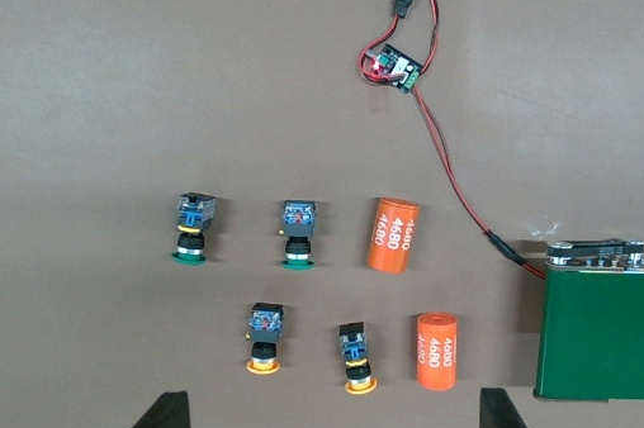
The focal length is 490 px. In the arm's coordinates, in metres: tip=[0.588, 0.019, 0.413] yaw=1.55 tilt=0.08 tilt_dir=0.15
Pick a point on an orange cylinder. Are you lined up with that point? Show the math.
Orange cylinder: at (394, 223)
Spot straight below the gripper: (355, 207)
Error right in the image ≈ 0.044 m
Error up in the image ≈ -0.012 m
Image right, in the arm's axes = (cos(yaw), sin(yaw)) = (cos(1.55), sin(1.55)) = (0.021, 1.000)
Image up, in the arm's axes = (-sin(yaw), cos(yaw)) = (-1.000, 0.021)
Move = error right × image right + error up × image up = 0.044 × (0.021, 1.000) + (-0.012) × (-1.000, 0.021) = (0.013, 0.044) m
New position = tip + move = (0.588, 0.019) + (0.013, 0.044) = (0.601, 0.063) m
Distance to move = √(0.013² + 0.044²) = 0.046 m
Lined up (within 0.02 m)? 0.046 ≥ 0.02, so no
